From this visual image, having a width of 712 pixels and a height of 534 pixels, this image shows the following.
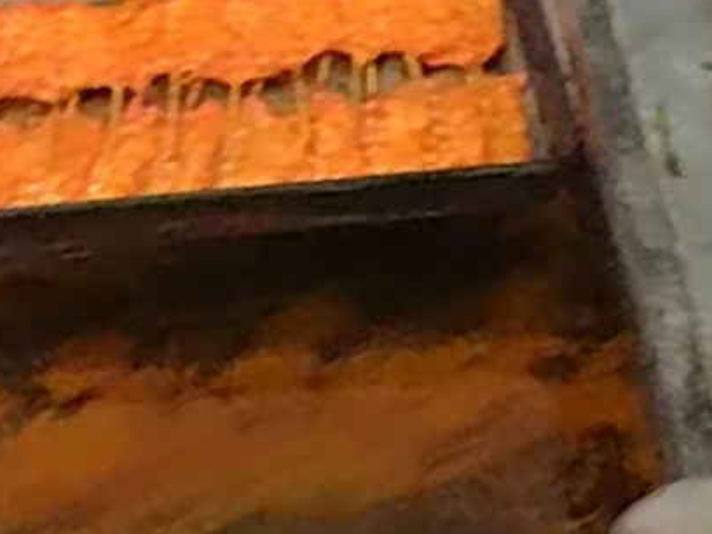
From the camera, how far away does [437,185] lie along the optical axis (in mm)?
844

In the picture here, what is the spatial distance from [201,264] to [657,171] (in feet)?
1.123

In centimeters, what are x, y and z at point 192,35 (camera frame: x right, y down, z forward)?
(-13.5, -19.2, 108.3)

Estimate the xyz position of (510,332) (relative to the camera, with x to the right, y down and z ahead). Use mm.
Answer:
(105, 44, 856)

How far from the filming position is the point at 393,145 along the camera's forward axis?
913mm

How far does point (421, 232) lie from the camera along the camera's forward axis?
33.58 inches

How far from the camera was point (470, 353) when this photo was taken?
85.9 centimetres

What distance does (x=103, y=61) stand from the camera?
3.494 ft

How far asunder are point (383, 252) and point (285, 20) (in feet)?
0.992

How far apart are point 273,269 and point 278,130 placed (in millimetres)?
124

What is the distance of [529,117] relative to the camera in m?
0.916

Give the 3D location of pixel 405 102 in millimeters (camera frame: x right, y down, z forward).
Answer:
(38, -123, 965)

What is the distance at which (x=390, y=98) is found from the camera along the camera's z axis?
3.192 feet

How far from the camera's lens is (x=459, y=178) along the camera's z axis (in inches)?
33.14

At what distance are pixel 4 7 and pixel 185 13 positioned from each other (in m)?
0.158

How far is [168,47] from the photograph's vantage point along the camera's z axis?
3.498 ft
